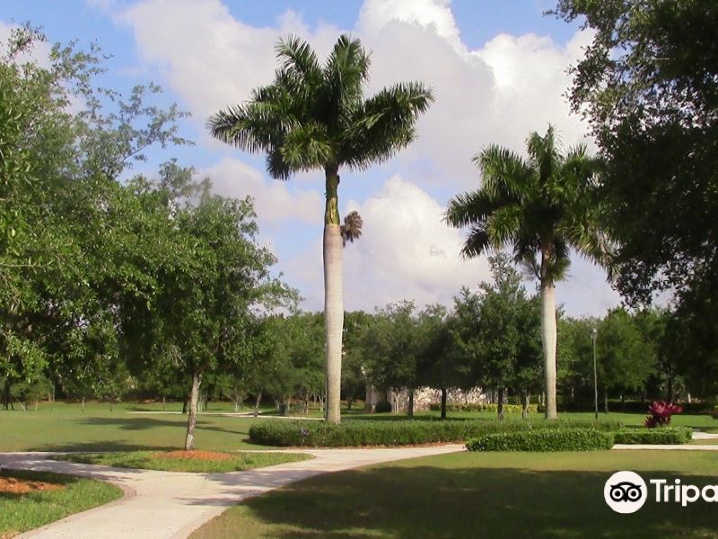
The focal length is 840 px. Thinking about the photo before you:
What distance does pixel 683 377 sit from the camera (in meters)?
11.3

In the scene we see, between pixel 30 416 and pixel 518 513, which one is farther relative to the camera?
pixel 30 416

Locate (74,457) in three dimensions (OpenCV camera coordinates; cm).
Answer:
(-822, 543, 2426)

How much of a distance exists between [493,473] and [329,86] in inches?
511

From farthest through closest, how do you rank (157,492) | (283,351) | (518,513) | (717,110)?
(283,351) → (157,492) → (518,513) → (717,110)

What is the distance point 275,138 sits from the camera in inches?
1048

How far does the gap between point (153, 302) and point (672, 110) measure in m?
10.1

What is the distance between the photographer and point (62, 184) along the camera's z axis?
1426 centimetres

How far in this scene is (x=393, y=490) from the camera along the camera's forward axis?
16.7 metres

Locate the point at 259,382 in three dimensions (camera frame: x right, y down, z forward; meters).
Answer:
(-7.26, 8.25, 61.42)

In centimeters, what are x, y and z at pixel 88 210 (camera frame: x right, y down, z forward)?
(-472, -103, 1466)

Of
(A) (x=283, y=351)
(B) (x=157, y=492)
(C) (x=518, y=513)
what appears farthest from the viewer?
(A) (x=283, y=351)

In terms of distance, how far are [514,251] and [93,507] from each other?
2376 cm

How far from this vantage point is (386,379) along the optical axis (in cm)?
5640

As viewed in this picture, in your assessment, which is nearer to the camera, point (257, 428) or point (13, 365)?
point (13, 365)

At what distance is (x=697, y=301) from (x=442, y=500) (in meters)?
6.56

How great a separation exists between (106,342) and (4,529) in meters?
5.11

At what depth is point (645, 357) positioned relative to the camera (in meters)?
64.2

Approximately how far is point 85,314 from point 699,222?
10.7 m

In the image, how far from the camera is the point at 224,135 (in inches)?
1071

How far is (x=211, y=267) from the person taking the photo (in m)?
21.1

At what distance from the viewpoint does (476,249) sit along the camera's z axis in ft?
113
